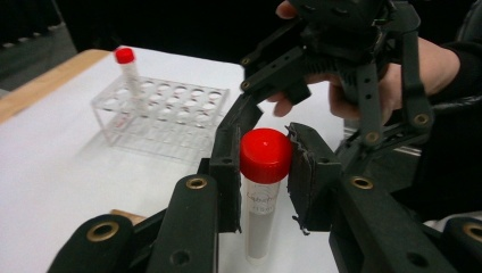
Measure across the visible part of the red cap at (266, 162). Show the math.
Real size ≈ 2.0 cm
Edges: (266, 129), (266, 183)
Size in the image = 183 - 129 = 54 px
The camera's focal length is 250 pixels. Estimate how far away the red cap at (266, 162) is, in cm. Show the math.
Depth = focal length · real size / size in the image = 250 · 2.0 / 54 = 9.3 cm
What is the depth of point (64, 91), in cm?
43.5
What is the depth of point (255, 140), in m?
0.089
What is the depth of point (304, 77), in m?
0.179
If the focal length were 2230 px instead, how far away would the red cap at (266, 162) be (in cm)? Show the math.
Depth = focal length · real size / size in the image = 2230 · 2.0 / 54 = 82.6 cm
